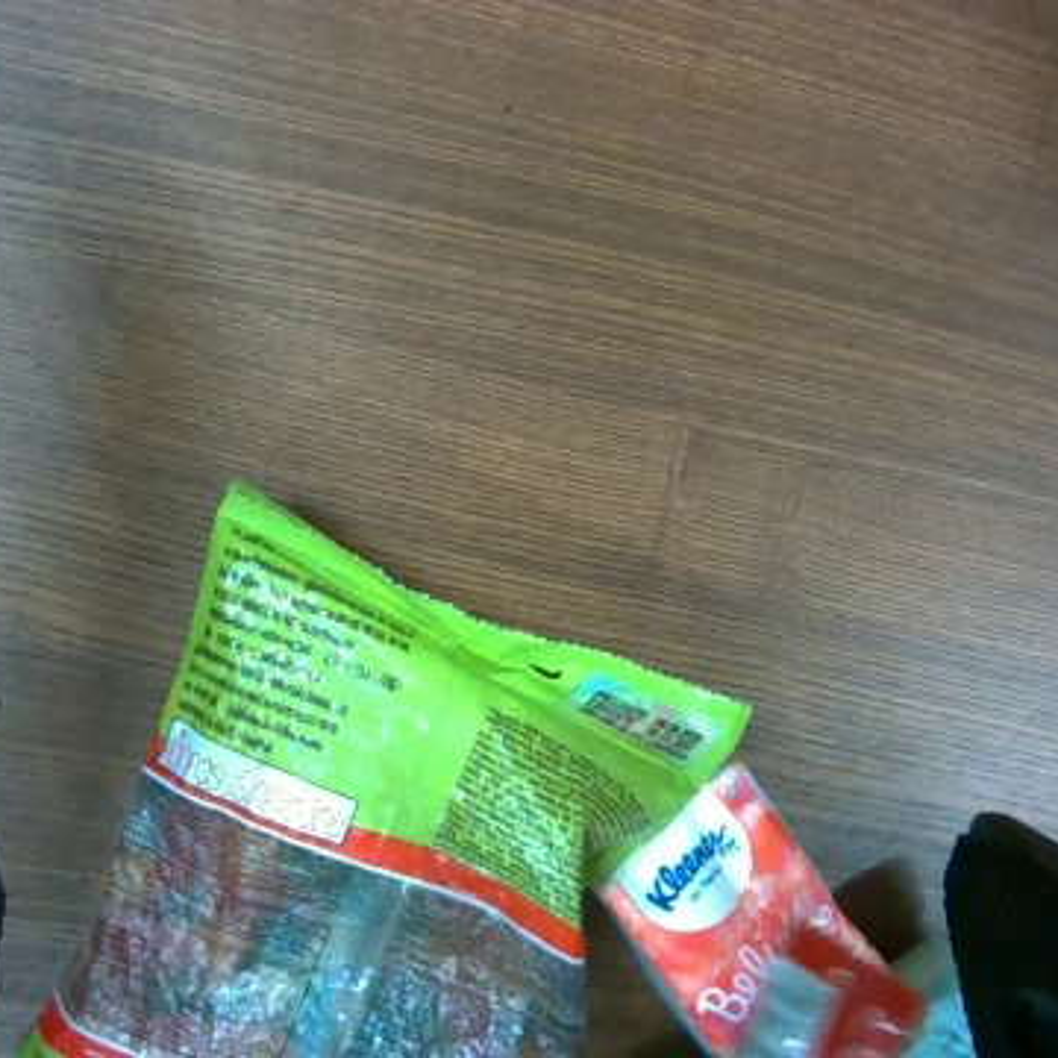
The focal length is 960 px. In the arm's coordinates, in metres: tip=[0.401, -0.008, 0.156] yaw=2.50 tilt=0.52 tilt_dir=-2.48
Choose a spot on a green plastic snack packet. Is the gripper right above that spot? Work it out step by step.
Green plastic snack packet: pixel (421, 765)
Spot straight below the gripper: (391, 697)
Error right in the picture ~ 0.006 m
Error up in the picture ~ -0.015 m
Picture right, in the arm's axes = (cos(yaw), sin(yaw)) = (cos(2.50), sin(2.50)) = (-0.801, 0.598)
Picture up, in the arm's axes = (-sin(yaw), cos(yaw)) = (-0.598, -0.801)
Move = error right * picture right + error up * picture up = 0.006 * (-0.801, 0.598) + (-0.015) * (-0.598, -0.801) = (0.004, 0.016) m
Target = tip + move = (0.401, -0.008) + (0.004, 0.016) = (0.405, 0.008) m
Length of the move = sqrt(0.004**2 + 0.016**2) = 0.016 m
Lined up (within 0.02 m)? 0.016 < 0.02, so yes
